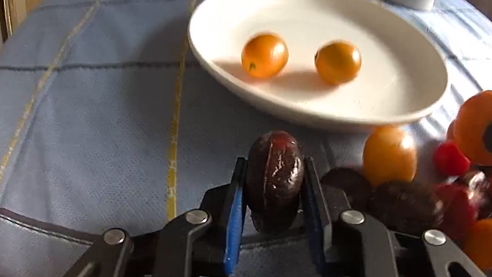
[request] Determine the physical width of the dark fruit.
[reply] 2.2 centimetres
[request] So how far away from us is the dark fruit in this picture?
(A) 9.8 centimetres
(B) 18.1 centimetres
[reply] (A)
